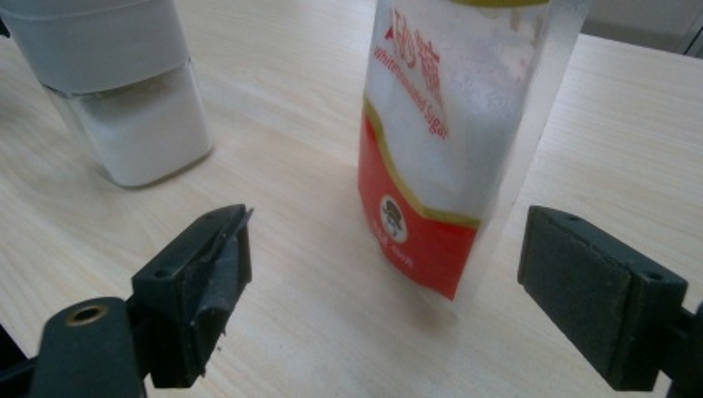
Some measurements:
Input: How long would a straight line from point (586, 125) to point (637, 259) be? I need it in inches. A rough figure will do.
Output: 10 in
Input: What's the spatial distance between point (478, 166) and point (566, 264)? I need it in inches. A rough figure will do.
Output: 2 in
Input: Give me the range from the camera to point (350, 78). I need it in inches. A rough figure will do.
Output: 13 in
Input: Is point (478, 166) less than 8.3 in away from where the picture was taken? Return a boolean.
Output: True
